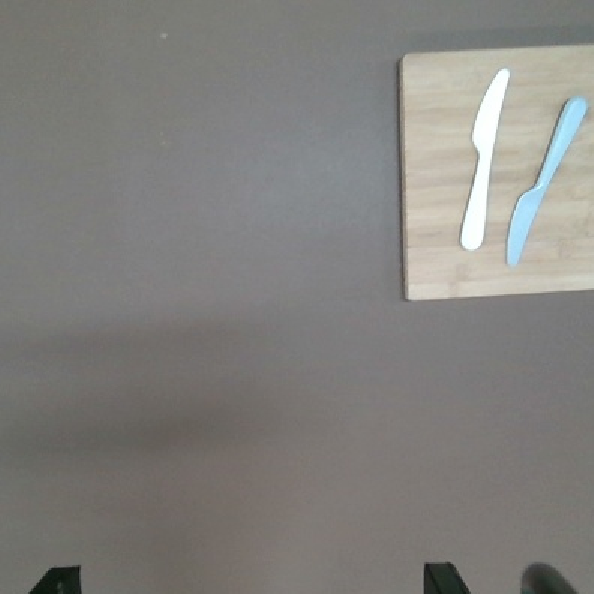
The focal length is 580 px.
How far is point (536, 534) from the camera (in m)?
0.681
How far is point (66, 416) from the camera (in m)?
0.621
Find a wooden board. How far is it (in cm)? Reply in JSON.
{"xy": [590, 240], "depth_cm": 60.3}
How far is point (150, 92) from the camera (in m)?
0.559
